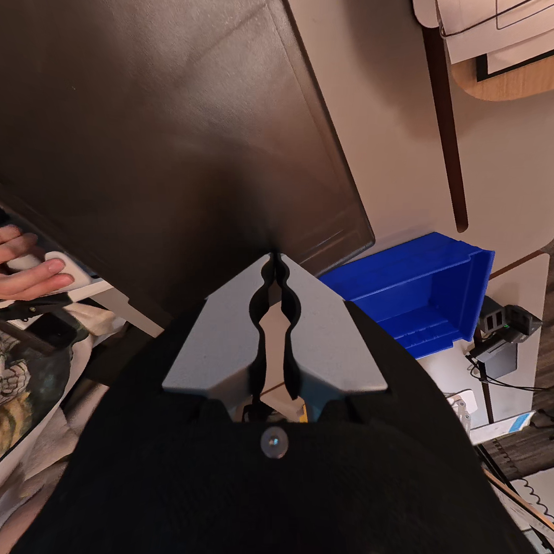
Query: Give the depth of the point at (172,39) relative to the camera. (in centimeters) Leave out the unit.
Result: 9.3
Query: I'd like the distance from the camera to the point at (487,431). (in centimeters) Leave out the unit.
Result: 111.9
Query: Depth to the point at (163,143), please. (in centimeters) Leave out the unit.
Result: 11.1
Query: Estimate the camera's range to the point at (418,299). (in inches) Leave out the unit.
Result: 20.4
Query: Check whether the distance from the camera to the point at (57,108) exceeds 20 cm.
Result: No
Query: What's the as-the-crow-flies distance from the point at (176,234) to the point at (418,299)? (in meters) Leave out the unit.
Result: 0.532
